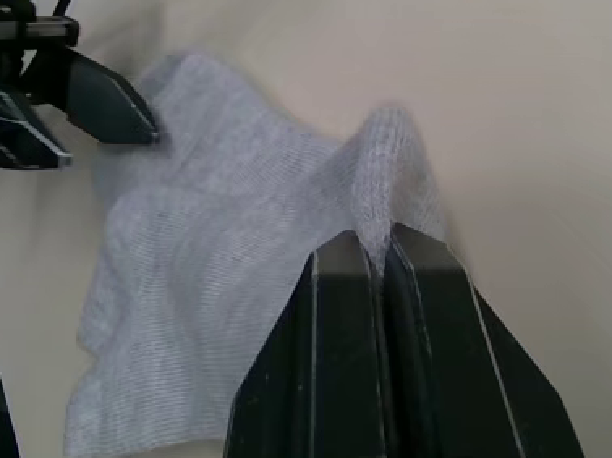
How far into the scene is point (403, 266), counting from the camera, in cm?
8 cm
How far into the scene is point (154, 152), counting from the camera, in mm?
253 mm
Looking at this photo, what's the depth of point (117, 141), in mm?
259 mm
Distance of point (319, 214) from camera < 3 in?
No
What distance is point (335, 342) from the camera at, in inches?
3 in
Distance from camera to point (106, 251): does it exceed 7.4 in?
Yes
